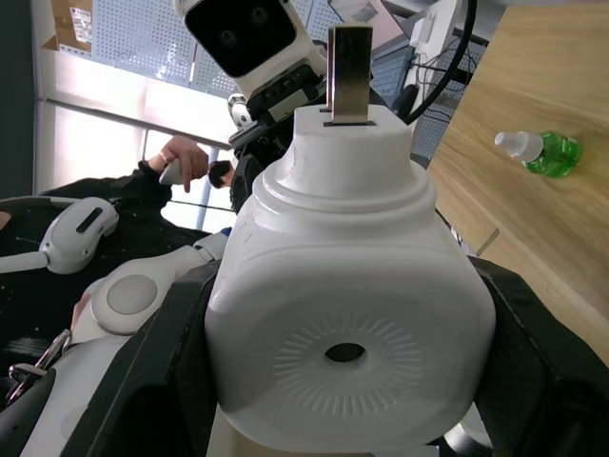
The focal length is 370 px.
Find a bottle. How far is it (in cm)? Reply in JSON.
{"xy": [550, 154], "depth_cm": 39.4}
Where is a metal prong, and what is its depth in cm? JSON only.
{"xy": [352, 43], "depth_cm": 6.5}
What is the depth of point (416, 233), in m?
0.07
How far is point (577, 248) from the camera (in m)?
0.37
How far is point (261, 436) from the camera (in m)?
0.08
